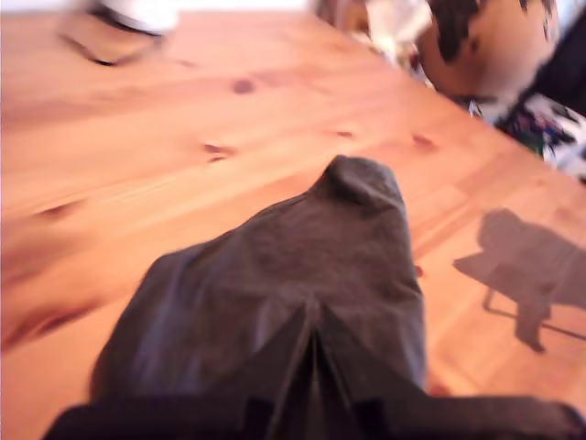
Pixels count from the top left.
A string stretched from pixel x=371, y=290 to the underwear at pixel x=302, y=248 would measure 6.2 centimetres.
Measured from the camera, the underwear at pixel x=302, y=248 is 32.7 centimetres away.
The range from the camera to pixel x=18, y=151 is 33.4 centimetres.
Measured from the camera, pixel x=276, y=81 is 54.6 centimetres away.
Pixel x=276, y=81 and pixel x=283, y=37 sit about 16.3 centimetres from each other.
